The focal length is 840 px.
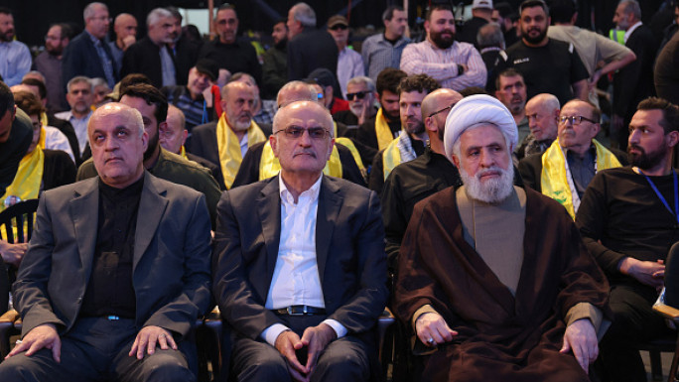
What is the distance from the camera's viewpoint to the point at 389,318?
3.56m

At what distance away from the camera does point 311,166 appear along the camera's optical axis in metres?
3.83

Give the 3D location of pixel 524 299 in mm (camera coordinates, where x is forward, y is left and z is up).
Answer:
(3482, -769, -449)

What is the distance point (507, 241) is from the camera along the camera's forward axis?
3613 mm

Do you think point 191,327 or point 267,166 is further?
point 267,166

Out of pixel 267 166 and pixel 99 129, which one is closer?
pixel 99 129

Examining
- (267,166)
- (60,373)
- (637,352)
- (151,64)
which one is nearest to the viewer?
(60,373)

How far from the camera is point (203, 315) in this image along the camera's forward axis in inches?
141

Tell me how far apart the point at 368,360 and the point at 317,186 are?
850 millimetres

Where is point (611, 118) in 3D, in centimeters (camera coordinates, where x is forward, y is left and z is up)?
(924, -299, 80)

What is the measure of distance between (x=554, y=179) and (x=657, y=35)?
4.45 meters

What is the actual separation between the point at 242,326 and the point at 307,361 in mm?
323

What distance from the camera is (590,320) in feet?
11.1

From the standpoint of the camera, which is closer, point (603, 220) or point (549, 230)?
point (549, 230)

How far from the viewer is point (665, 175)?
15.3 feet

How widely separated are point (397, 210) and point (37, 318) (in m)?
1.87

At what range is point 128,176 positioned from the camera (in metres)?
3.68

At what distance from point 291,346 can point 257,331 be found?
0.17 meters

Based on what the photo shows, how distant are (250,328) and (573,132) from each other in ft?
9.66

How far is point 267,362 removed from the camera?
10.9ft

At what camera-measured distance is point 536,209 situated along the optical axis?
12.0 ft

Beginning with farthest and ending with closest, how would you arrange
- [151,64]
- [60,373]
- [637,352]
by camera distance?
[151,64]
[637,352]
[60,373]

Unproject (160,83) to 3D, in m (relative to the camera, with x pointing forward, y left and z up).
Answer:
(8.12, 1.74, 1.04)
